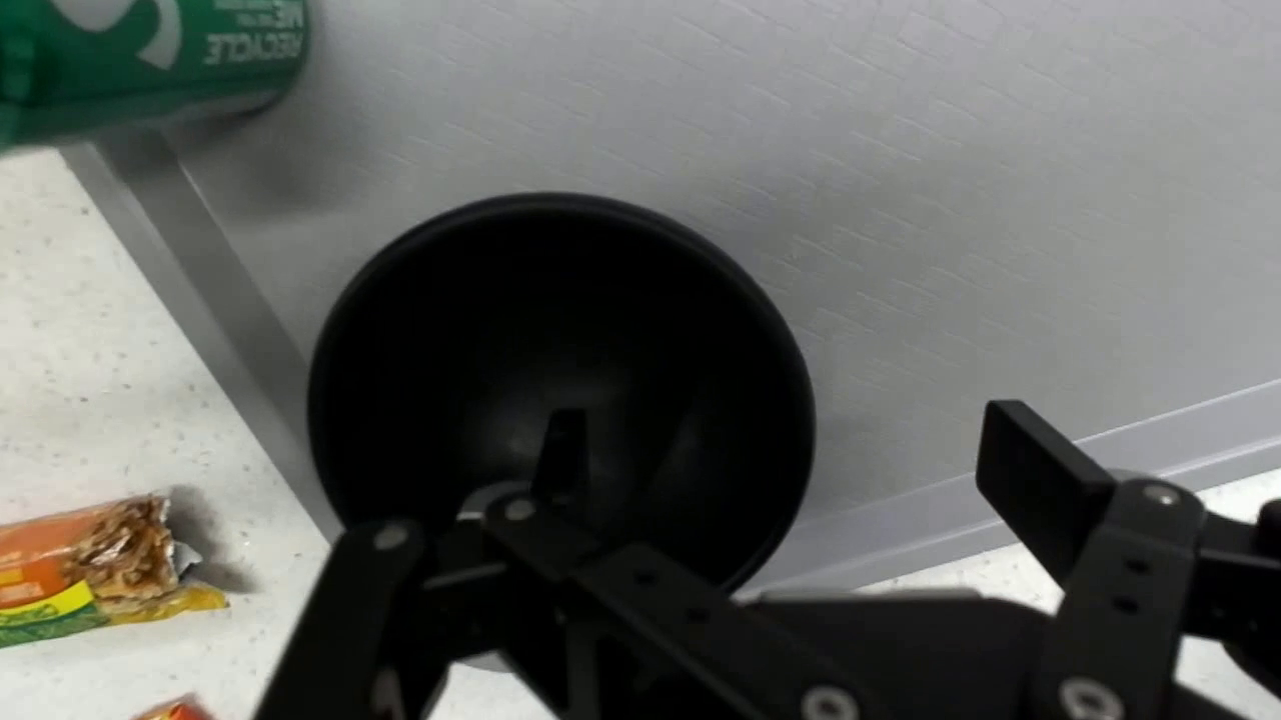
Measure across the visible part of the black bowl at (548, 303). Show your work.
Real size: about 11.6 cm
Edge pixels: (321, 335), (813, 418)
Size in the image = sqrt((813 - 321)^2 + (418 - 335)^2) = 499 px
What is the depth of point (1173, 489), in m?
0.114
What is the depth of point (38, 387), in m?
0.248
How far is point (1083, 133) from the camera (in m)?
0.204
